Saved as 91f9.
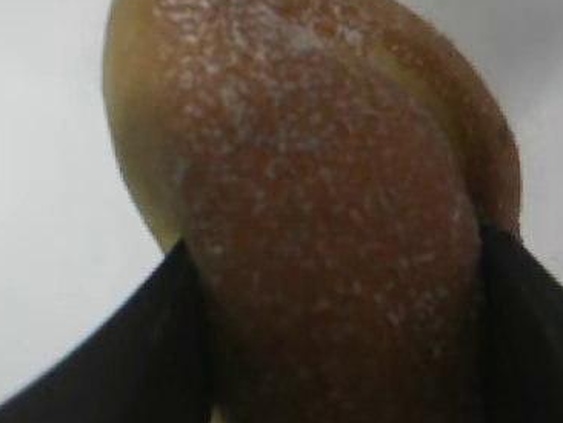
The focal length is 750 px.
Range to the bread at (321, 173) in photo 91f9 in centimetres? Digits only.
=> 10.6
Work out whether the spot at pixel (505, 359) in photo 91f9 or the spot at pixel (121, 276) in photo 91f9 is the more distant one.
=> spot at pixel (121, 276) in photo 91f9
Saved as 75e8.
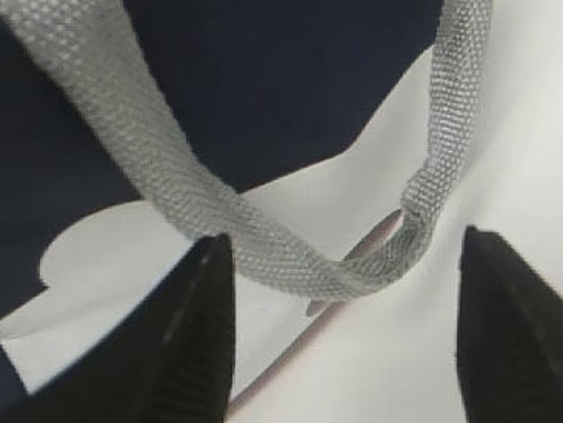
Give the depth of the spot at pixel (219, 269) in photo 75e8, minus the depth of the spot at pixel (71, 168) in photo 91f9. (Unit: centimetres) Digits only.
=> -13.3
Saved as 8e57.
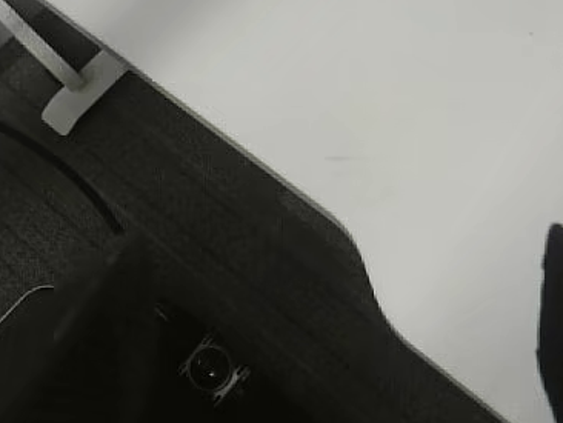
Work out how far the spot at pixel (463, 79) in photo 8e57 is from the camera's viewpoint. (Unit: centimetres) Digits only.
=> 36.3
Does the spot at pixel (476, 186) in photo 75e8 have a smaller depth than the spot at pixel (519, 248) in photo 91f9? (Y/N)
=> N
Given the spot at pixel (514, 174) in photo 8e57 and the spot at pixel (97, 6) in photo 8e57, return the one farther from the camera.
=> spot at pixel (97, 6) in photo 8e57
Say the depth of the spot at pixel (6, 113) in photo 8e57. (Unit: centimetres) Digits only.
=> 135.3
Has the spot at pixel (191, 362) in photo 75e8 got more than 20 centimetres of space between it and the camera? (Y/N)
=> N
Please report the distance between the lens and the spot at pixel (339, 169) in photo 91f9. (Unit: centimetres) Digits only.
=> 10.6
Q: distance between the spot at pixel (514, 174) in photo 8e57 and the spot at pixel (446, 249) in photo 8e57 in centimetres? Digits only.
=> 4.9
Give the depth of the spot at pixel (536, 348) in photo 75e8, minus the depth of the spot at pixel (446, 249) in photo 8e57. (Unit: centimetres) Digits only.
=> -25.3
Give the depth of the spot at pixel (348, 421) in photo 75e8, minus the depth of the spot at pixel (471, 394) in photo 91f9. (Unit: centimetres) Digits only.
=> 18.5
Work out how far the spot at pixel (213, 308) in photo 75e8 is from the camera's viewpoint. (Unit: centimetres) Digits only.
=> 10.4
